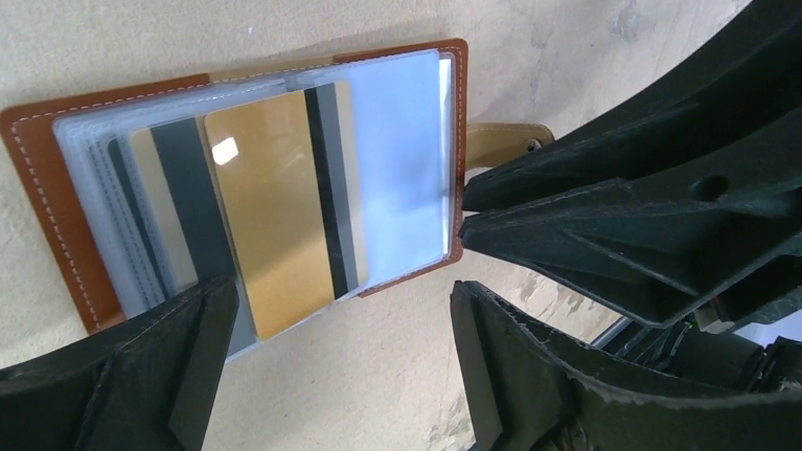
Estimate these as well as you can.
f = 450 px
Measuring horizontal pixel position from the image's left edge, is the light blue card seen at x=397, y=168 nearer to that edge than the gold card seen at x=275, y=211?
No.
Coming at the light blue card seen at x=397, y=168 from the same side as the gold card seen at x=275, y=211: is that the right or left in the camera image?
Left.
